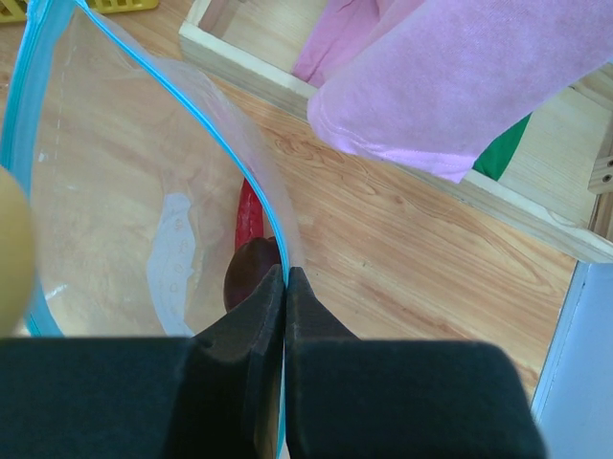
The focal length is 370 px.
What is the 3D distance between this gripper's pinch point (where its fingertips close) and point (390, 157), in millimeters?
118

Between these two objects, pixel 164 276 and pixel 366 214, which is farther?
pixel 366 214

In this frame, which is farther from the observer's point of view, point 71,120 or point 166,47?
point 166,47

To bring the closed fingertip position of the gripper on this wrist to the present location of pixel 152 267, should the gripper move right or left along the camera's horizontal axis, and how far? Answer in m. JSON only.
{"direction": "left", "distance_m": 0.147}

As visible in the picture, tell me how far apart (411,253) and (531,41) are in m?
0.328

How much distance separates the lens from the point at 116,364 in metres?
0.032

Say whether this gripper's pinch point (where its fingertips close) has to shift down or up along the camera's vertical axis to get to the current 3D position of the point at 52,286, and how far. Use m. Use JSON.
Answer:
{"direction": "down", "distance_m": 0.038}

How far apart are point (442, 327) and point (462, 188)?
16.5cm

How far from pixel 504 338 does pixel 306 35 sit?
0.439 meters

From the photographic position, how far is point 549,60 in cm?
13.7

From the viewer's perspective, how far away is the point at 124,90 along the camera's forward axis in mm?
390

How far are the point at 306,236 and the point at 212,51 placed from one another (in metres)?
0.213

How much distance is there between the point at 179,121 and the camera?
0.399m

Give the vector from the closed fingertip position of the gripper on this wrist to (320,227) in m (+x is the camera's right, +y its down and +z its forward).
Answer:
(0.025, -0.019, 0.271)

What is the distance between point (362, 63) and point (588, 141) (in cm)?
48.6

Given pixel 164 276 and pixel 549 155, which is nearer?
pixel 164 276

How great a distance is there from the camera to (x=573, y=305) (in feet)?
1.670

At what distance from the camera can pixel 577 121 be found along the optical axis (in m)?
0.508

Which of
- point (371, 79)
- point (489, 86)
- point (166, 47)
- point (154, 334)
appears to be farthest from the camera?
point (166, 47)

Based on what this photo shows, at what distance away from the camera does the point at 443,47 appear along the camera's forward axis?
0.147m

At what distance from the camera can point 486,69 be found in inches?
5.85

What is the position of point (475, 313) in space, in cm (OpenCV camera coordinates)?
(20.9, 10.5, 45.1)

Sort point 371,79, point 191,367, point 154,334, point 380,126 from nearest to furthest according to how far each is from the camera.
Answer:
point 191,367
point 371,79
point 380,126
point 154,334

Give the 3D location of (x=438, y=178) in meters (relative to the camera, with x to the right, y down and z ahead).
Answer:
(0.157, -0.057, 0.433)

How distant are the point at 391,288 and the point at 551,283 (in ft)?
0.738

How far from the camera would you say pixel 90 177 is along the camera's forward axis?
1.227ft

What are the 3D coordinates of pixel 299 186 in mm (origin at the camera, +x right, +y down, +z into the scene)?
(-5, -45, 420)
